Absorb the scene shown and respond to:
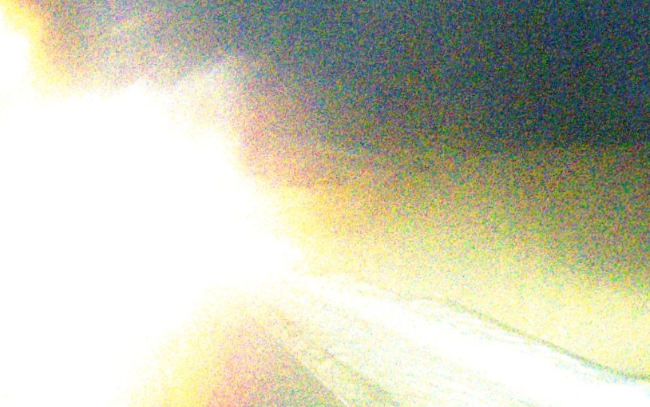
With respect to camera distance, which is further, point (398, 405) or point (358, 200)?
point (358, 200)

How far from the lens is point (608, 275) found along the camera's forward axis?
493 inches

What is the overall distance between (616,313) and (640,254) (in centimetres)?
77

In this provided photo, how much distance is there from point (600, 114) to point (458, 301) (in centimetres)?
4837

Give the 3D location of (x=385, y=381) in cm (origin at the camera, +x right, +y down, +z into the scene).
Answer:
(54, 153, 1179)

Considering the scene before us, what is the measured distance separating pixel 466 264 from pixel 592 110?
48.9 meters

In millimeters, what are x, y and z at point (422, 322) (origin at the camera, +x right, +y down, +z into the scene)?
(1254, 1480, 17007)

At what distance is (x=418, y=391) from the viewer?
1101 cm

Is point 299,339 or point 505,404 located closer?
point 505,404

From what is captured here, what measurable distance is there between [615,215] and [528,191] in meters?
2.91

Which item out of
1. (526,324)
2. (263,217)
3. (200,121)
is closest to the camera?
(526,324)

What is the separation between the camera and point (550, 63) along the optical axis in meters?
65.3

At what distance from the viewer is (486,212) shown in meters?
17.1

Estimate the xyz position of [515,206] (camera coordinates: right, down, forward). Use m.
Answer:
(2.25, 0.04, 15.79)

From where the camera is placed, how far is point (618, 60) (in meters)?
64.6

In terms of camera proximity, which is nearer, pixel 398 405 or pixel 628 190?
pixel 398 405

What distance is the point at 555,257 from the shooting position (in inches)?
561

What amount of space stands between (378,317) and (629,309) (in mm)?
6916

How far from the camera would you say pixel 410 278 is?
71.1ft

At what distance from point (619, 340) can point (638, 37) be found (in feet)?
178

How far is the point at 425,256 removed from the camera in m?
20.7

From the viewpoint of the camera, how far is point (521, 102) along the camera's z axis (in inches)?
2721

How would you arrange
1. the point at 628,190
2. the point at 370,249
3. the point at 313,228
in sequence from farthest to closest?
the point at 313,228
the point at 370,249
the point at 628,190
